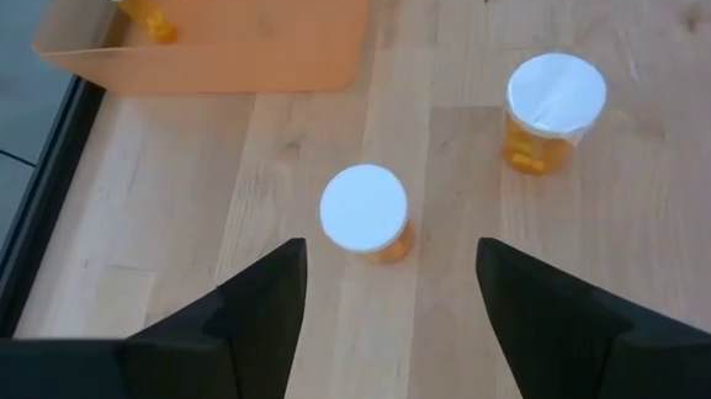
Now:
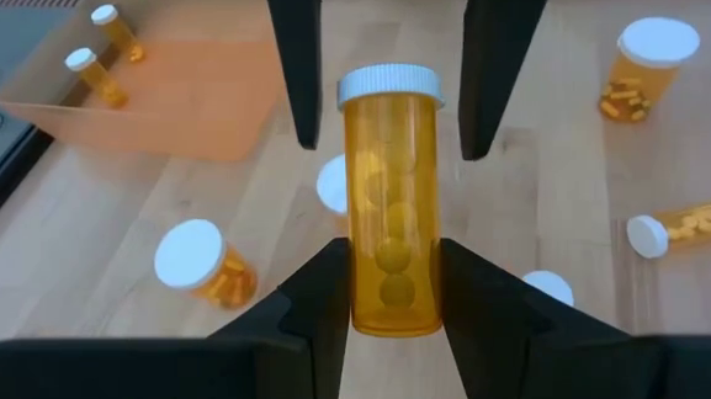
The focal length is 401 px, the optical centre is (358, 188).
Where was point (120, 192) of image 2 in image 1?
[207, 144]
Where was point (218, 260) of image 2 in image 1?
[406, 211]
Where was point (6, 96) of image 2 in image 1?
[42, 46]
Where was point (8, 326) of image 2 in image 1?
[132, 309]
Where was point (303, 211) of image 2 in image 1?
[446, 137]
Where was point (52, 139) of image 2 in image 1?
[103, 91]
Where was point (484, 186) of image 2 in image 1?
[675, 79]
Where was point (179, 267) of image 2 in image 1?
[353, 225]
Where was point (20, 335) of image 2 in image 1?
[149, 316]
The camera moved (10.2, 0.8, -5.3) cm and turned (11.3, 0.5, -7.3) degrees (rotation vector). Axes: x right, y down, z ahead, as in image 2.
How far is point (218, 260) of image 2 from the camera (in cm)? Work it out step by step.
In image 1: (406, 211)
Lens distortion: small
Corrected for the turn = (406, 211) rotated by (-11.3, -0.5, 7.3) degrees = (395, 298)
Shift in x = 395 - 218 = 177 px
Pixels from centre = 395 - 358 = 37 px
Depth = (focal length * move right - pixels from centre * move ahead) / shift = (401 * 10.2 - 37 * (-5.3)) / 177 = (4090.2 - (-196.1)) / 177 = 4286.3 / 177 = 24.2 cm
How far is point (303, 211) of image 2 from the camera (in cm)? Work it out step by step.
In image 1: (446, 137)
Lens distortion: small
Corrected for the turn = (446, 137) rotated by (-11.3, -0.5, 7.3) degrees = (443, 228)
Shift in x = 443 - 303 = 140 px
Pixels from centre = 443 - 358 = 85 px
Depth = (focal length * move right - pixels from centre * move ahead) / shift = (401 * 10.2 - 85 * (-5.3)) / 140 = (4090.2 - (-450.5)) / 140 = 4540.7 / 140 = 32.4 cm
